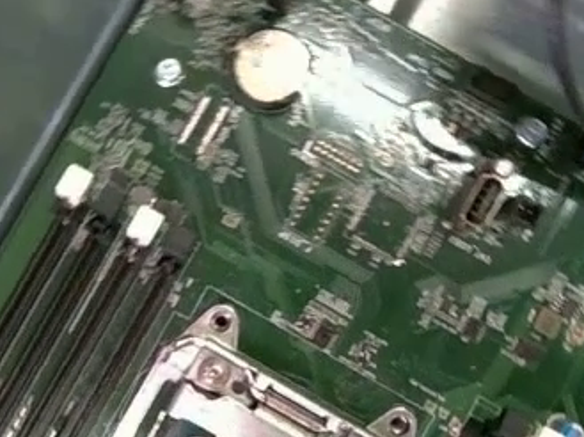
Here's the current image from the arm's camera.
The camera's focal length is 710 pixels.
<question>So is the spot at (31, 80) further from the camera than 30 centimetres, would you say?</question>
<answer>No.</answer>
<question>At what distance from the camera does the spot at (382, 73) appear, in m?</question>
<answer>I'd estimate 0.201 metres.</answer>
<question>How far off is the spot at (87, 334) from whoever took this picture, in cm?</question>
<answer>About 18.3 centimetres from the camera.</answer>
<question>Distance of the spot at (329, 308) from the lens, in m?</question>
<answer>Estimated at 0.194 metres.</answer>
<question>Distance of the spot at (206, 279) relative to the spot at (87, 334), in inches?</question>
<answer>About 1.4 inches apart.</answer>
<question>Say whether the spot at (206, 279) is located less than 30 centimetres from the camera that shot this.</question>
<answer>Yes.</answer>
